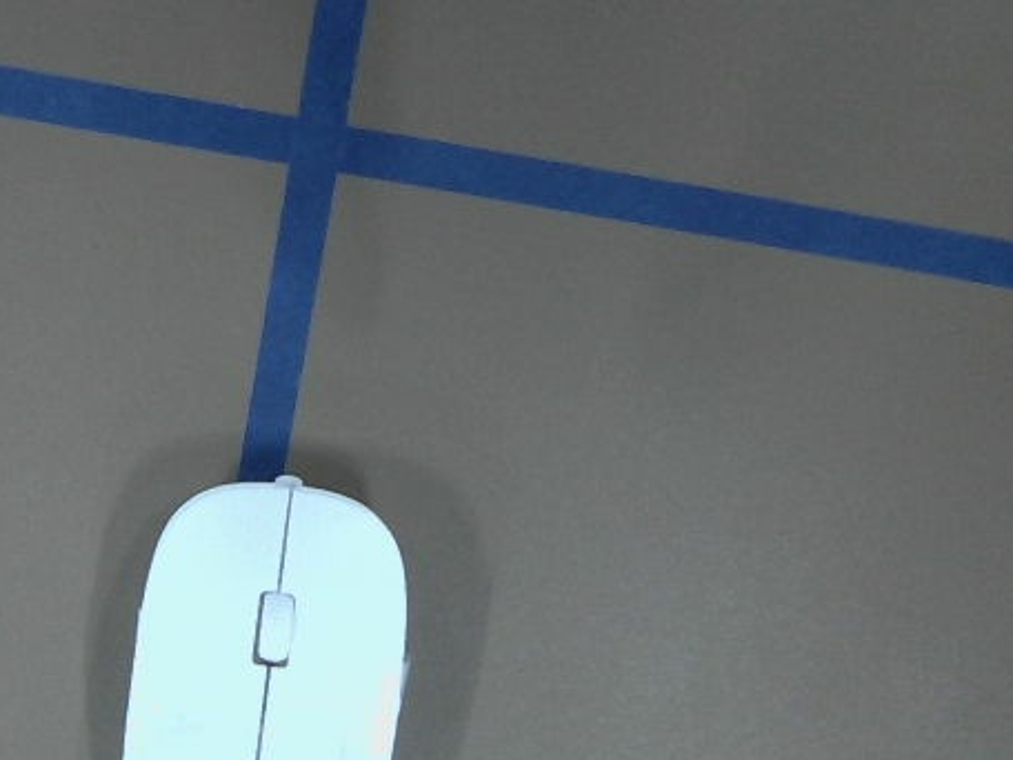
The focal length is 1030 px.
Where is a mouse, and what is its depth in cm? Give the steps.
Pixel: (267, 654)
Edges: (136, 637), (405, 637)
Size in the image = 405 - 136 = 269 px
Real size ≈ 5.6 cm
Depth = focal length * real size / size in the image = 1030 * 5.6 / 269 = 21.4 cm
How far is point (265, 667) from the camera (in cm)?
21.3
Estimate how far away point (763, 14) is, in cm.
20.6
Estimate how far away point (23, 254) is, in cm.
21.5
